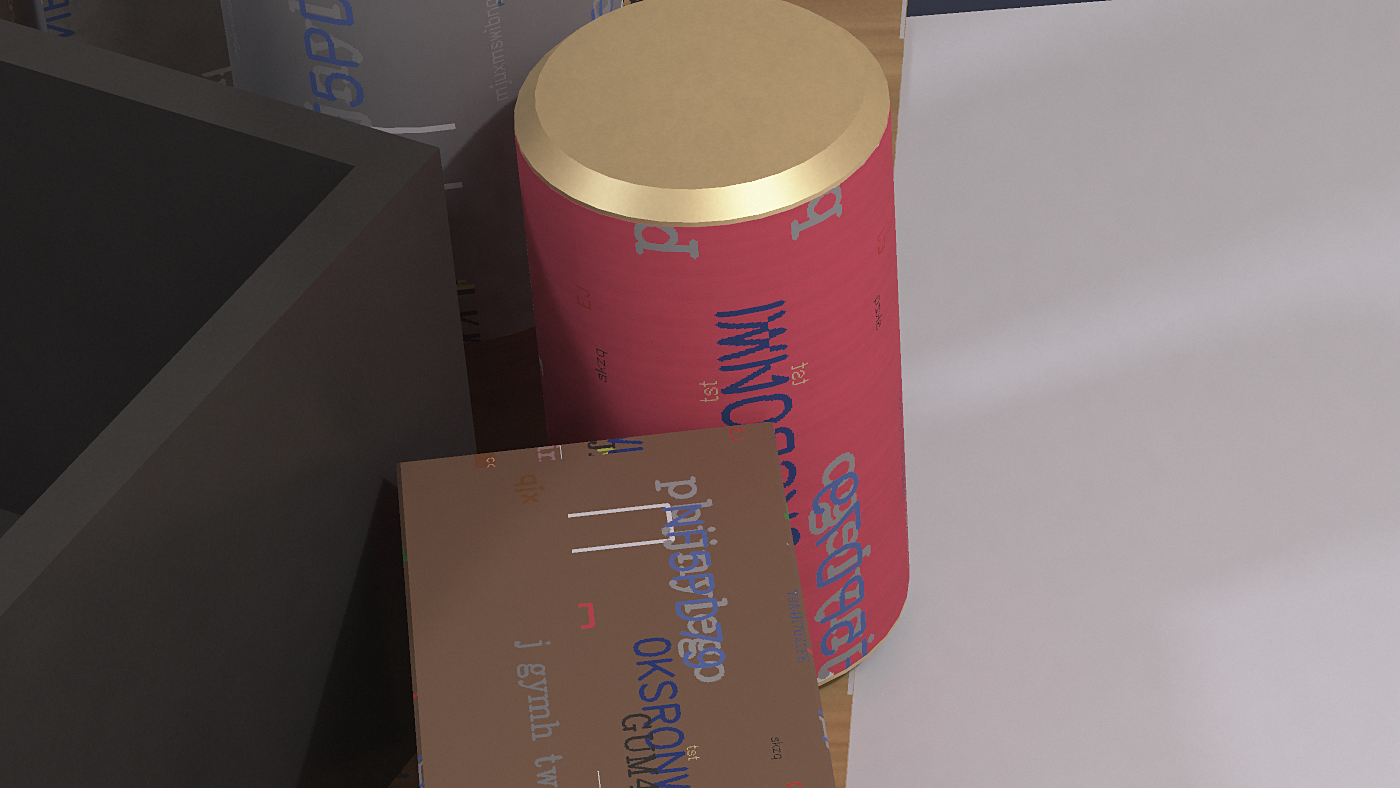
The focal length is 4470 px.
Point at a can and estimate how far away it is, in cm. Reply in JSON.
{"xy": [730, 269], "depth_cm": 76.5}
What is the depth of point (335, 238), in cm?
75.7
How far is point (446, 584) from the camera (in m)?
0.759
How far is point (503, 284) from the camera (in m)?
0.853
